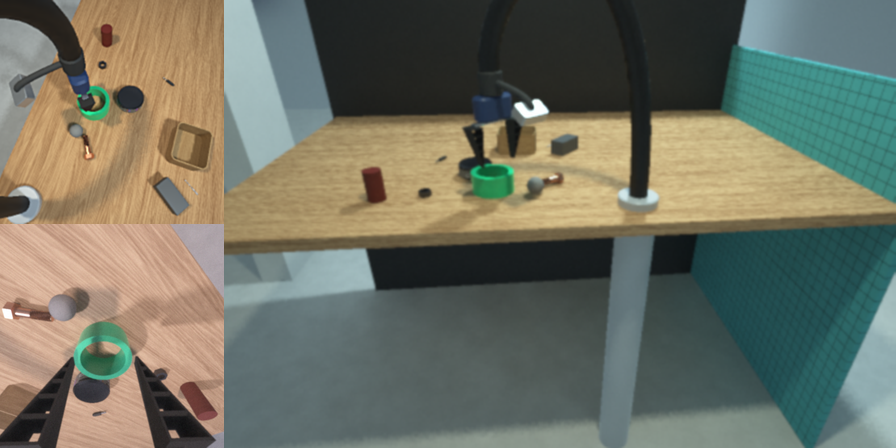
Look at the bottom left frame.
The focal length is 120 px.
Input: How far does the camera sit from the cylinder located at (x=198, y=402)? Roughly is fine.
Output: approximately 27 cm
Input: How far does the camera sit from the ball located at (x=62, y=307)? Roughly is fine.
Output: approximately 16 cm
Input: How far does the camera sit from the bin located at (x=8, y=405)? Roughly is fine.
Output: approximately 26 cm
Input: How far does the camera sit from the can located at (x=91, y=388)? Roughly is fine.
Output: approximately 26 cm
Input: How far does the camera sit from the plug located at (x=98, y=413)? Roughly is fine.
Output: approximately 37 cm
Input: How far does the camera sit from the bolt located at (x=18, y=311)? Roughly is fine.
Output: approximately 18 cm
